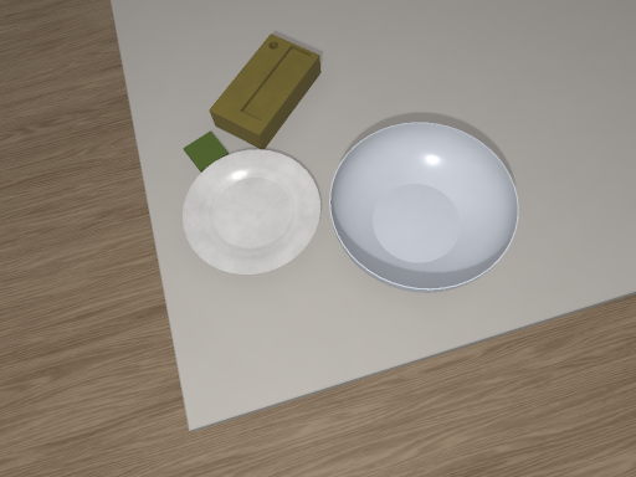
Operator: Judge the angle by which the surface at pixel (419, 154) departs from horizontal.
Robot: 40°
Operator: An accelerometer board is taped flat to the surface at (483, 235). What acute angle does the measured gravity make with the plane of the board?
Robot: 55°
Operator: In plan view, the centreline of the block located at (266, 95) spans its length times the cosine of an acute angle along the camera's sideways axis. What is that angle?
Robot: 59°
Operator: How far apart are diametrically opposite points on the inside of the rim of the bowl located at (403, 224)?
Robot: 24.9 cm
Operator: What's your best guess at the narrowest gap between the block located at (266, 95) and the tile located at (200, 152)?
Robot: 1.4 cm
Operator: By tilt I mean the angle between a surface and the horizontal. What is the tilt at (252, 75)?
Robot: 0°
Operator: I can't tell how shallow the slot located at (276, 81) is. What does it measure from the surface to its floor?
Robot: 0.7 cm
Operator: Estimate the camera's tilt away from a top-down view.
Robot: 23°
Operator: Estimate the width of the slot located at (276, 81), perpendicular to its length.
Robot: 3.9 cm
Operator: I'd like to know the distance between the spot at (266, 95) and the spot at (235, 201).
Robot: 18.2 cm
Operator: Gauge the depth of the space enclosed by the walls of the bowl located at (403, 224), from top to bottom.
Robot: 7.1 cm
